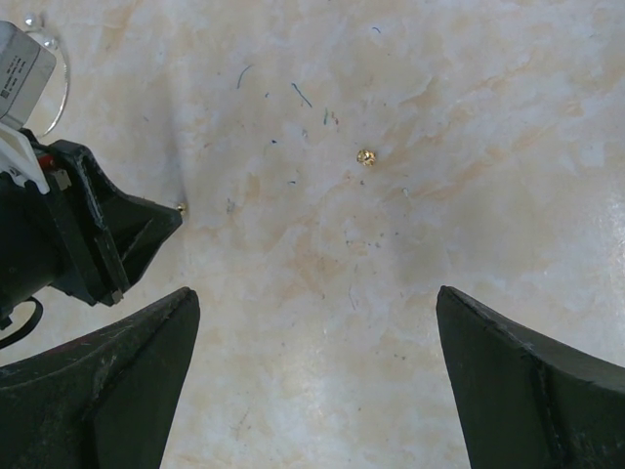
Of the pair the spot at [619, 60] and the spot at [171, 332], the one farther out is the spot at [619, 60].
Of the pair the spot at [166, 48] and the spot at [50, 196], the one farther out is the spot at [166, 48].
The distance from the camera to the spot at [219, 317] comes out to 34 cm.
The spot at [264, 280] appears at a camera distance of 32 cm.
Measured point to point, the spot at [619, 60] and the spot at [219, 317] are 31 cm apart.
